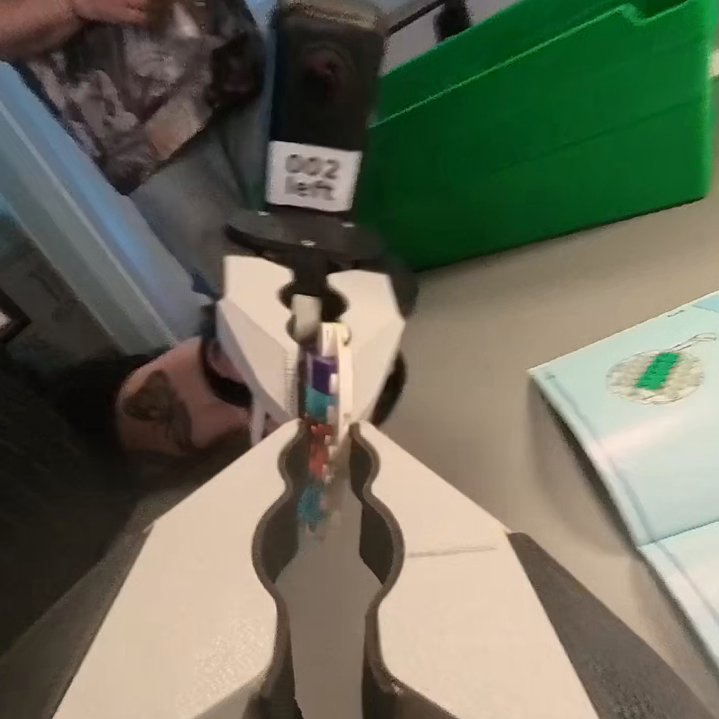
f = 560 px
Report the depth value at the point at [26, 650]. Answer in cm.
Answer: 6.6
Report the depth value at the point at [215, 121]. Answer in cm.
Answer: 122.2
Report the depth value at the point at [692, 133]. Answer in cm.
Answer: 31.8
Report the depth value at the point at [204, 181]. Answer in cm.
Answer: 124.3
Report the depth value at the point at [55, 204]. Answer in cm.
Answer: 285.2
